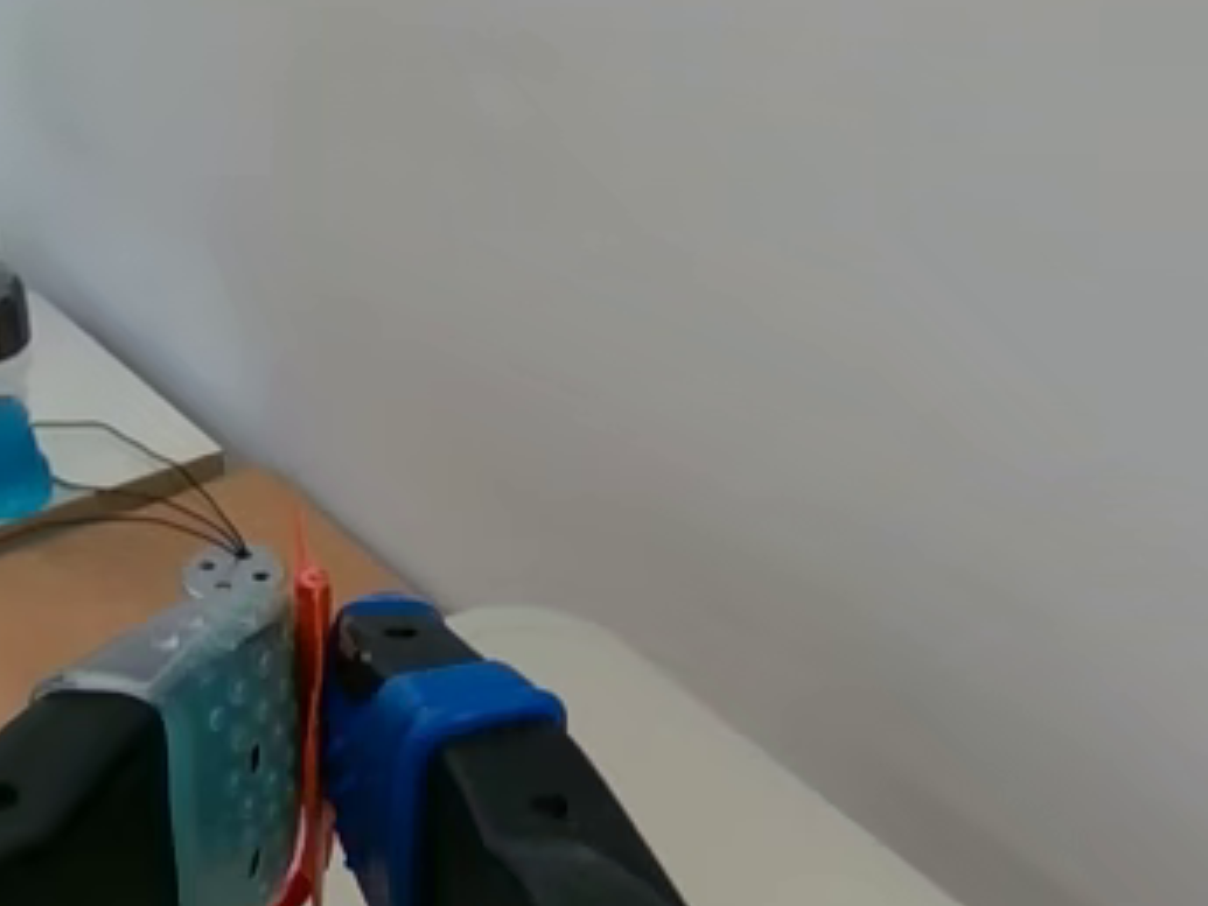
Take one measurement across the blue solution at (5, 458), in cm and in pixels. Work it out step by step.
Actual size ~ 9.4 cm
Opposite edges: (3, 396), (8, 518)
Size in pixels = sqrt((8 - 3)**2 + (518 - 396)**2) = 122 px
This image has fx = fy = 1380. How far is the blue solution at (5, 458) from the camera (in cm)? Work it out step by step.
Distance from the camera = focal length * actual size / size in pixels = 1380 * 9.4 / 122 = 106.3 cm
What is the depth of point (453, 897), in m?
0.099
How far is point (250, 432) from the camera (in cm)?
114.2
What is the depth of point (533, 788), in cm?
9.5
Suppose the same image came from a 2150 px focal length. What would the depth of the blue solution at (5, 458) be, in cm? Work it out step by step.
Distance from the camera = focal length * actual size / size in pixels = 2150 * 9.4 / 122 = 165.7 cm
